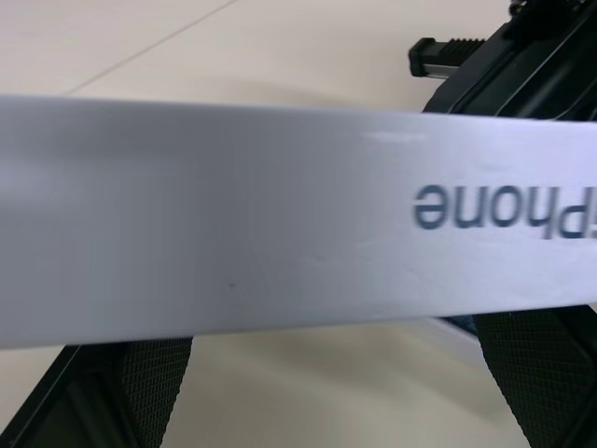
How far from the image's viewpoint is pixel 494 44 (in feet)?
0.314

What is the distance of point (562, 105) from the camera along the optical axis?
89mm

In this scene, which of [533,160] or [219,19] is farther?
[219,19]

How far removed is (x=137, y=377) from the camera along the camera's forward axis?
62 millimetres

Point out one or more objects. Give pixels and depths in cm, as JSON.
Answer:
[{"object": "iPhone box", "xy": [279, 214], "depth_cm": 5.3}]

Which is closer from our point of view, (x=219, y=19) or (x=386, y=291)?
(x=386, y=291)

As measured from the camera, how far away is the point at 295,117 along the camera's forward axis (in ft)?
0.171

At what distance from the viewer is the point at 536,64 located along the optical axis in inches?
3.52

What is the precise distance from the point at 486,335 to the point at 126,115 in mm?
82

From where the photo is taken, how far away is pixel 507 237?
2.25 inches

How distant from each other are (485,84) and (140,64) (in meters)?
0.253

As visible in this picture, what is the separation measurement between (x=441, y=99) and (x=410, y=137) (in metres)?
0.055

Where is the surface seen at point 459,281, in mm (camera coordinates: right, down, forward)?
(25, 9, 57)

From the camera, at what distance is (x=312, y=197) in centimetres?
5.4

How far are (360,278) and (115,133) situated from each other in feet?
0.131

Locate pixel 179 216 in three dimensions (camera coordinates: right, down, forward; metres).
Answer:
(-0.016, -0.001, 0.050)

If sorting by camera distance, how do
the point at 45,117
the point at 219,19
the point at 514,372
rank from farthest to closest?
the point at 219,19
the point at 514,372
the point at 45,117

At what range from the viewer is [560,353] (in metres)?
0.061
